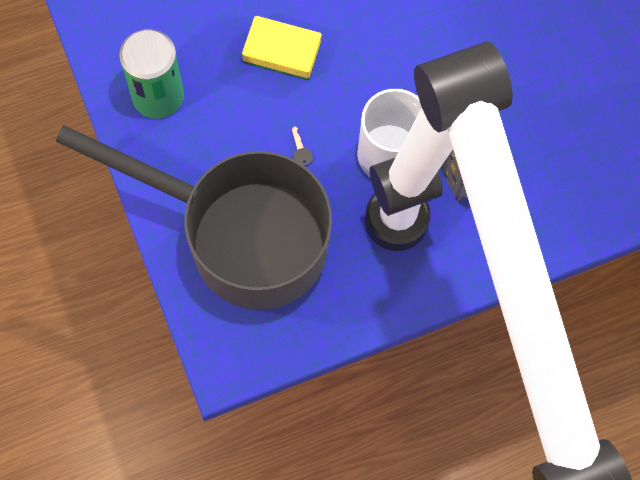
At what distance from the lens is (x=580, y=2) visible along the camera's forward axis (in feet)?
5.24

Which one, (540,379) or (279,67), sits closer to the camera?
(540,379)

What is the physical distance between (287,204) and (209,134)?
0.452ft

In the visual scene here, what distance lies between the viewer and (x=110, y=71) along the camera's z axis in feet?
5.10

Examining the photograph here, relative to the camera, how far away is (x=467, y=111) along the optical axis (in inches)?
39.53

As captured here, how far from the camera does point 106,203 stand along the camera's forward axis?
219.9 cm

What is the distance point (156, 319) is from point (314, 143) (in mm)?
717

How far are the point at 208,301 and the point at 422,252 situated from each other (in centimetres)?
26.8

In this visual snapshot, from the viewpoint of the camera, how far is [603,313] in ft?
7.06

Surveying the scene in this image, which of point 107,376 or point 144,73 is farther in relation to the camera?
point 107,376

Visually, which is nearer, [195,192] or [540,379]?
[540,379]

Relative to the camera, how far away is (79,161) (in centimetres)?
222.4

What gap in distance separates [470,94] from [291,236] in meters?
0.52

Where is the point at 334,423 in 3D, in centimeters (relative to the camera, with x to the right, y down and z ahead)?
(2.5, 31.6, 207.9)

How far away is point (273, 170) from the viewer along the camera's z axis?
1462 millimetres

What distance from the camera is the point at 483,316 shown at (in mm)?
2145

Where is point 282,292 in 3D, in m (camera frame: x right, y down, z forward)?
(-0.043, 0.061, 1.397)
